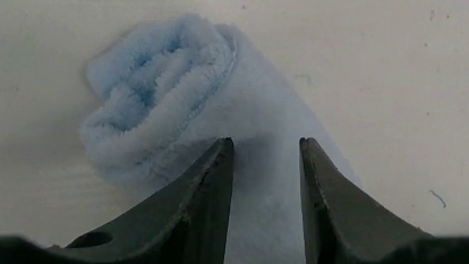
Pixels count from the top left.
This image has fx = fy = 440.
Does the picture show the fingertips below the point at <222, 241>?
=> no
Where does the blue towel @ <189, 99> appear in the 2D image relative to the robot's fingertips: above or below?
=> above
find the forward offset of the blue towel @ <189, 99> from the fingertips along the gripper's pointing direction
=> about 1.1 inches
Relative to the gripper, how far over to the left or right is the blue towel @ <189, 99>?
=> left: 1.2 inches
